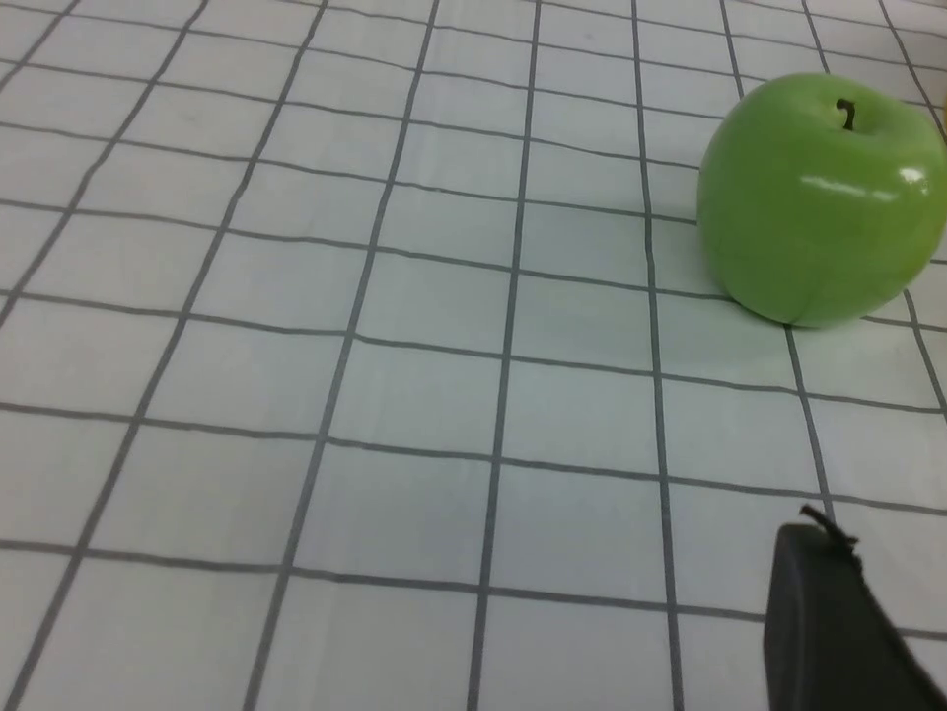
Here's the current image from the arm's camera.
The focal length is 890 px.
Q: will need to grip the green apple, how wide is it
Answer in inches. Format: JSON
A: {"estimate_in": 3.0}
